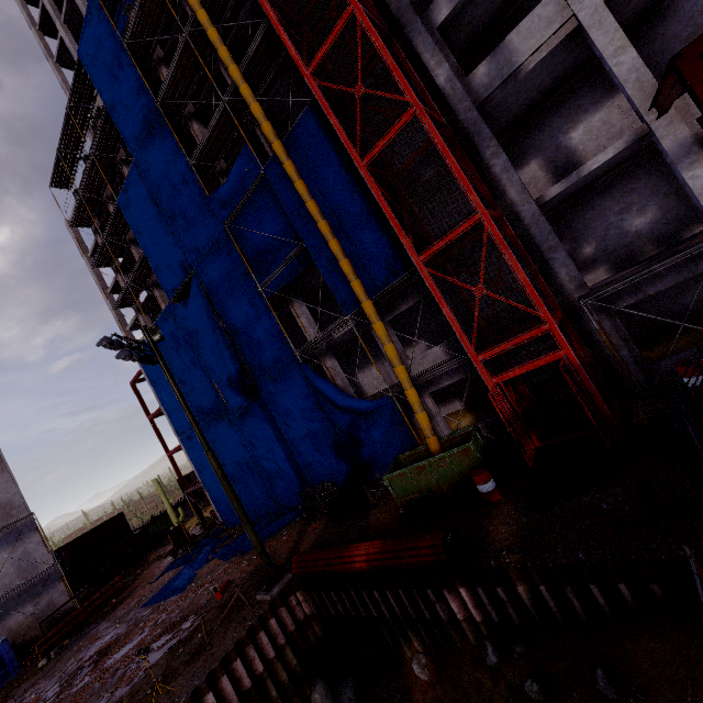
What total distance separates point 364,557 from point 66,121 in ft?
114

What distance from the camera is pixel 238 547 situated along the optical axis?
67.0 ft

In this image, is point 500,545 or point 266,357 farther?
point 266,357

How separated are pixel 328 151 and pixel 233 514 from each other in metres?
25.0

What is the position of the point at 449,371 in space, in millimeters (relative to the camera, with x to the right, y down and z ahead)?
(4462, 922, 15953)

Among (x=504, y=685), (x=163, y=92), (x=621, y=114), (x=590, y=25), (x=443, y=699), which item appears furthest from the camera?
(x=163, y=92)

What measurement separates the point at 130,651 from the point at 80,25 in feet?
166

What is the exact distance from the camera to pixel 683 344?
1316 centimetres

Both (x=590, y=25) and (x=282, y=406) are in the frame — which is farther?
(x=282, y=406)

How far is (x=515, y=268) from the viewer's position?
10.7 meters

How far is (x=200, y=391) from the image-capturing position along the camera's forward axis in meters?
24.5

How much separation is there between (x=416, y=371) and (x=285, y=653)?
11.8 meters

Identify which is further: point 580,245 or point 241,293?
point 241,293

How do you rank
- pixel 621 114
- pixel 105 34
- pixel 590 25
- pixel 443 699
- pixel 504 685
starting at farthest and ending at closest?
pixel 105 34 > pixel 621 114 > pixel 590 25 > pixel 443 699 > pixel 504 685

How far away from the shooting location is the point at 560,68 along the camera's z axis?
1284cm

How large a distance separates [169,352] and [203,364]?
450cm

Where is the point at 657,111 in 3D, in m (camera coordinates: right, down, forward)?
(8.86, -6.95, 10.18)

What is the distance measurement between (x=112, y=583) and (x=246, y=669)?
2235 centimetres

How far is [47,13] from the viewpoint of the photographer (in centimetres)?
3478

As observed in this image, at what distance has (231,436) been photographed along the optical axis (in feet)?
78.1

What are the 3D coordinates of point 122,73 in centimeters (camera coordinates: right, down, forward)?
(-1328, -1614, 2038)

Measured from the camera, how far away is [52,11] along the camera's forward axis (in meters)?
32.8

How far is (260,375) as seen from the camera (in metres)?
20.4
